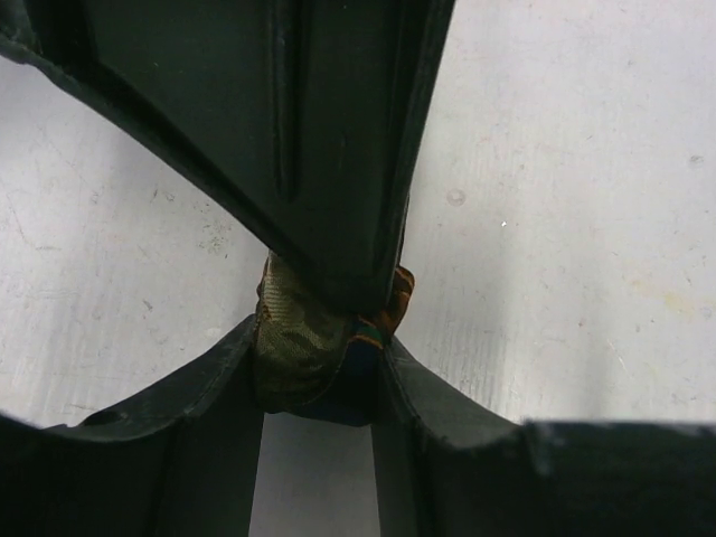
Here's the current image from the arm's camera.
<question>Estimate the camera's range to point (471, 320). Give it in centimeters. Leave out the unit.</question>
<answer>15.8</answer>
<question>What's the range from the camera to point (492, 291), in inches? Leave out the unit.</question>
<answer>6.3</answer>
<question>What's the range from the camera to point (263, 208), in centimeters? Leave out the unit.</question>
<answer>9.3</answer>
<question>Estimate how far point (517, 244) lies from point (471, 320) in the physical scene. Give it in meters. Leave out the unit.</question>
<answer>0.031</answer>
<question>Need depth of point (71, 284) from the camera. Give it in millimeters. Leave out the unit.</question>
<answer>151</answer>
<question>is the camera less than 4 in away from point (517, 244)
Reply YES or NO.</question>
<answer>NO</answer>
